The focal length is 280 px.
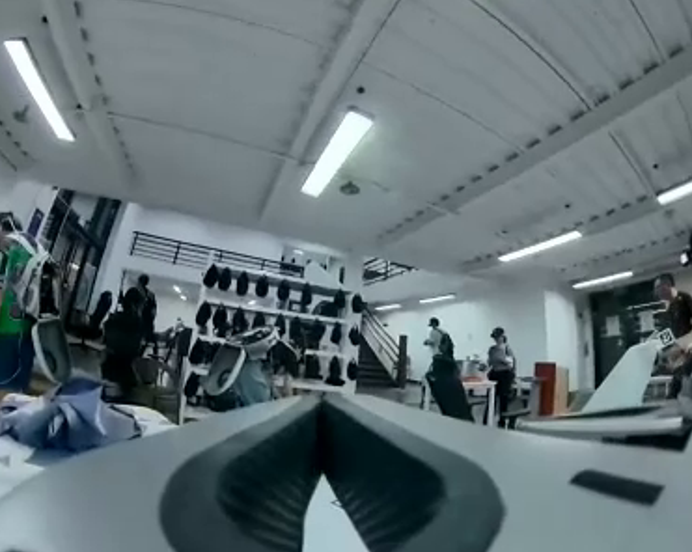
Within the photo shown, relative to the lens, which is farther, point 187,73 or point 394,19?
point 187,73

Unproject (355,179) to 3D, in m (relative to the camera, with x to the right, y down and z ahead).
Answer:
(0.114, -1.069, 3.021)

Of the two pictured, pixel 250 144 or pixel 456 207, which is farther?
pixel 456 207

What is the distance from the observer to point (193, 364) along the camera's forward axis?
2566 mm

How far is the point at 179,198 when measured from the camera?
328.4cm

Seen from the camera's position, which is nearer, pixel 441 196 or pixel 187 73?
pixel 187 73

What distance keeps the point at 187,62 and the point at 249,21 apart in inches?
24.03

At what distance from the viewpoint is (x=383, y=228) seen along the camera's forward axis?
4.19 meters

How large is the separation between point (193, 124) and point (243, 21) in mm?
1192

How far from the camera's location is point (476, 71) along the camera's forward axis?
5.252ft

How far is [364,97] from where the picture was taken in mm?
1927

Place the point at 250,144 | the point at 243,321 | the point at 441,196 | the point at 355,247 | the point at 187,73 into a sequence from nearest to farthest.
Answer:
the point at 187,73
the point at 250,144
the point at 243,321
the point at 441,196
the point at 355,247

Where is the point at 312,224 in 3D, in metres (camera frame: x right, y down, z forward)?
(-0.506, -0.783, 4.195)

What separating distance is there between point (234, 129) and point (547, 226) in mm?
4106

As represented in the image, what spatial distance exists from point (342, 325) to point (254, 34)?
307.3cm

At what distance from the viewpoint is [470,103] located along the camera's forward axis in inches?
73.93

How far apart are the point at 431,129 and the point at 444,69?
59.7 centimetres

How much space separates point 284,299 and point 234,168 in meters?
1.60

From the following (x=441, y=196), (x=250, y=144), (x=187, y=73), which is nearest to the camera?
(x=187, y=73)

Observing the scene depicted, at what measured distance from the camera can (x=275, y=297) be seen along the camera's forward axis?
3235 millimetres

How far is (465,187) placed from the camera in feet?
9.75

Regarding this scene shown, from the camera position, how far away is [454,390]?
184.2 centimetres

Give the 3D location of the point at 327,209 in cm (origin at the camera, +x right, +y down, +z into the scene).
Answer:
(-24.7, -90.1, 373.4)
